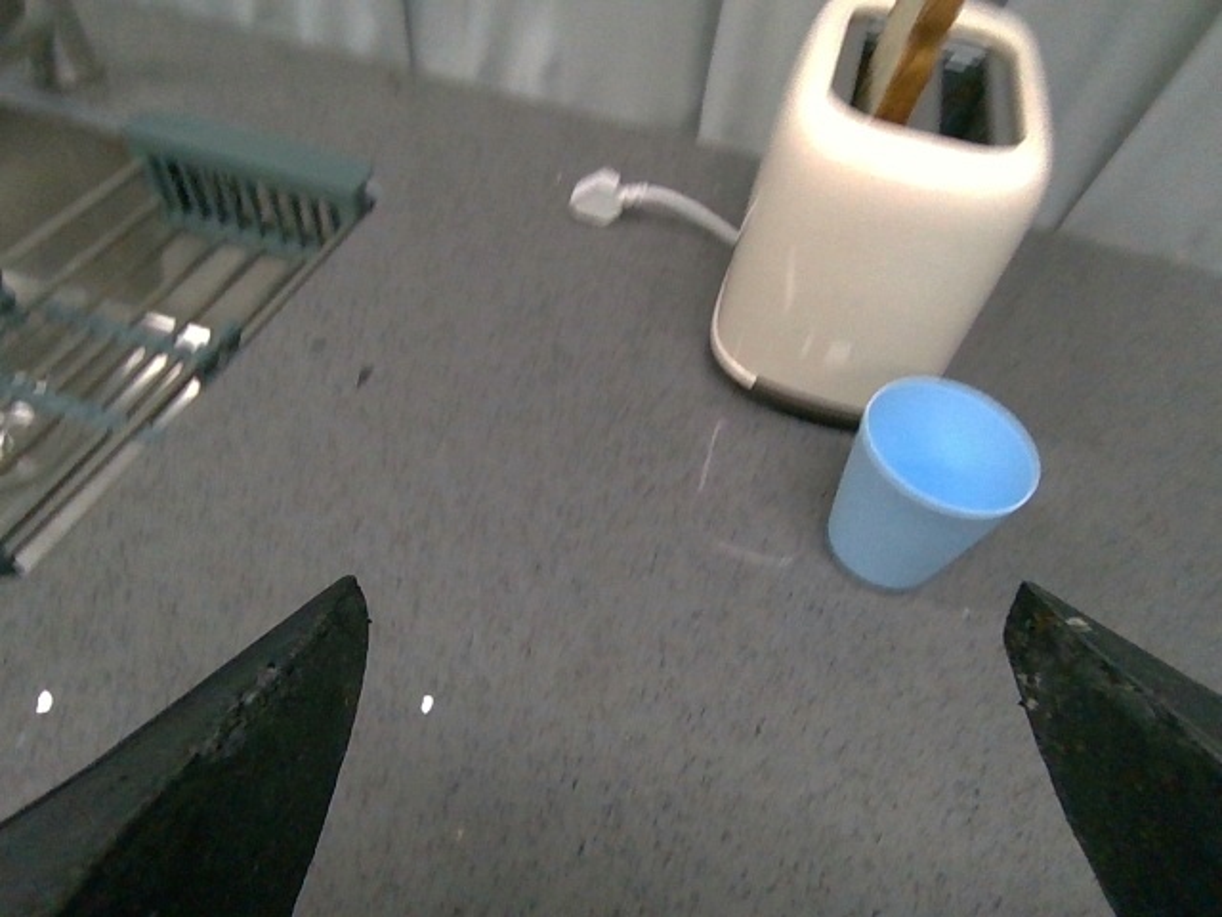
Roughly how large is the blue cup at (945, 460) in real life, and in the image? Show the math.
Actual size ≈ 10.0 cm
Edges: (904, 587), (970, 387)
Apparent size = sqrt((970 - 904)^2 + (587 - 387)^2) = 211 px
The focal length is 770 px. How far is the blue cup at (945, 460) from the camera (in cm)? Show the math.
Depth = focal length * actual size / apparent size = 770 * 10.0 / 211 = 36.5 cm
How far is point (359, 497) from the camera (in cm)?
38.7
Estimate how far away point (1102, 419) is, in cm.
48.0
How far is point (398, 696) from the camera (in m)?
0.33
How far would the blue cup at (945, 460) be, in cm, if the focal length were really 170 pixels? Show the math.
Depth = focal length * actual size / apparent size = 170 * 10.0 / 211 = 8.1 cm
